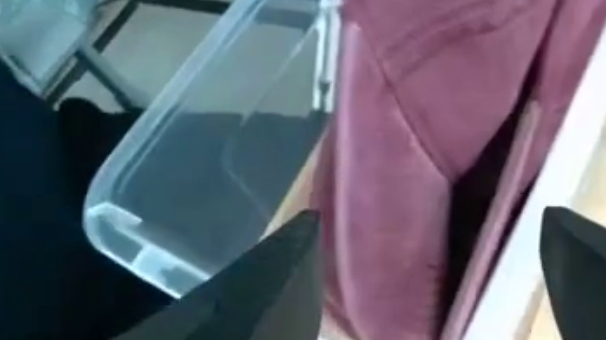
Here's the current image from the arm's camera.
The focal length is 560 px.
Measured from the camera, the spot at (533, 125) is 192mm away.
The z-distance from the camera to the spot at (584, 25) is 194mm.
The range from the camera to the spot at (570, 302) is 88mm.
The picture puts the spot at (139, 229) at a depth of 237mm.
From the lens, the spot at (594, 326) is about 80mm away.
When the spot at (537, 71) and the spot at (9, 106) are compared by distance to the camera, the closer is the spot at (537, 71).
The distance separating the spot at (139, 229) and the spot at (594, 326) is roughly 190mm.
